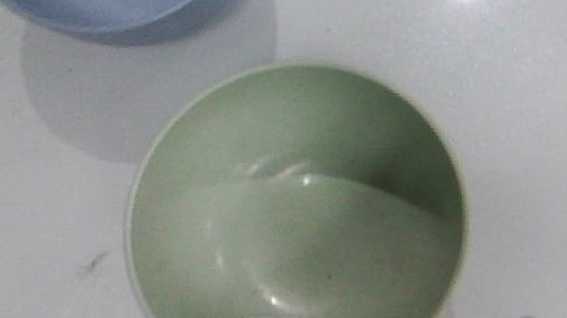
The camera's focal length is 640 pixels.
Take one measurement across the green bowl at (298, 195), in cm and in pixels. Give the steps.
Physical size ≈ 12.8 cm
Edges: (132, 193), (461, 247)
Apparent size = √((461 − 132)² + (247 − 193)²) = 333 px
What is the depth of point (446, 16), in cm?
32.2
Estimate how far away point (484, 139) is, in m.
0.31
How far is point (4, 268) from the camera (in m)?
0.31
